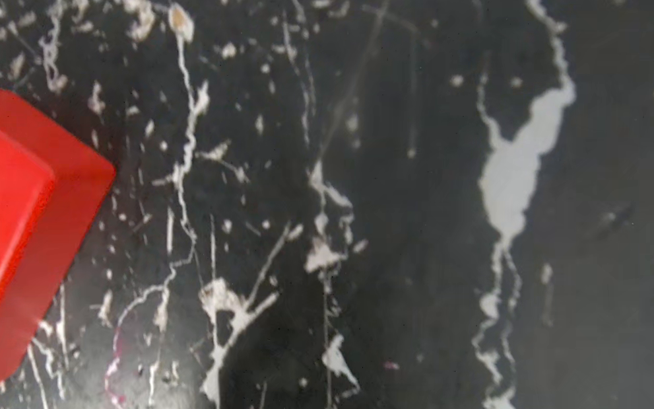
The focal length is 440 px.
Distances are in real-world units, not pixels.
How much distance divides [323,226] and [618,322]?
2.63 inches

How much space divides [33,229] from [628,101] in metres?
0.12

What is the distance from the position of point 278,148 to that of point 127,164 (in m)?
0.03

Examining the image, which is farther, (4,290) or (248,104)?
(248,104)

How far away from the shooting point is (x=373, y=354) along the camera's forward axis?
0.342ft

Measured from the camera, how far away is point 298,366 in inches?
4.07

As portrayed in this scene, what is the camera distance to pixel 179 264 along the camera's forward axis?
99 mm

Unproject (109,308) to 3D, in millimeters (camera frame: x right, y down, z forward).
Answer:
(-53, 23, 99)

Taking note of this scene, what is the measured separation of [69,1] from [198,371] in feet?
0.27

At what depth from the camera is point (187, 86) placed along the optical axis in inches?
3.80

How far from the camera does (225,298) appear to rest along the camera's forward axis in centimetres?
10.0

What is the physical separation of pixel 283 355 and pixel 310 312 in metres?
0.01

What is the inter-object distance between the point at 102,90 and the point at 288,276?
0.185 ft

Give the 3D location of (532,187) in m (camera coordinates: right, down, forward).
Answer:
(0.041, -0.002, 0.103)

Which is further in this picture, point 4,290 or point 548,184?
point 548,184

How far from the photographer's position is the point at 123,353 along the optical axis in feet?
0.33

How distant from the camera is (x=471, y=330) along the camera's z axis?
0.345ft

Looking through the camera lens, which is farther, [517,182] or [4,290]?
[517,182]

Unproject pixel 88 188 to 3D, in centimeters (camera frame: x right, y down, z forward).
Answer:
(-4.8, -0.3, 8.4)

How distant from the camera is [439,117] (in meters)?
0.10

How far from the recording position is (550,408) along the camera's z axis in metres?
0.11
